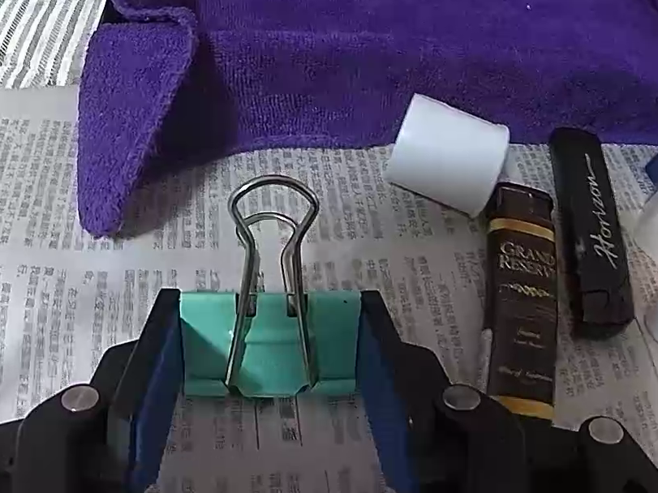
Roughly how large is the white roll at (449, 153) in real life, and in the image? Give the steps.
Physical size ≈ 2.7 cm
Endpoints: (432, 198), (465, 112)
Apparent size = sqrt((465 - 432)^2 + (198 - 112)^2) = 92 px
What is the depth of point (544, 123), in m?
0.161
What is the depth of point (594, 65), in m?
0.143
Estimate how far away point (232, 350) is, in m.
0.105
